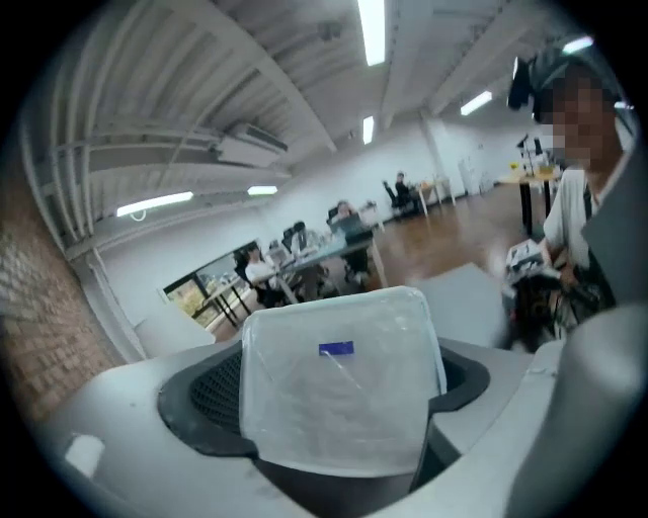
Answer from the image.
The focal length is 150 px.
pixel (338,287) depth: 2.23 metres
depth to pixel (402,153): 3.36 metres
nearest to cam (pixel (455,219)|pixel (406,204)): pixel (455,219)
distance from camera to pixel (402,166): 3.49 metres
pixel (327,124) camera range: 2.58 metres
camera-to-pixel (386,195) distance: 3.86 metres
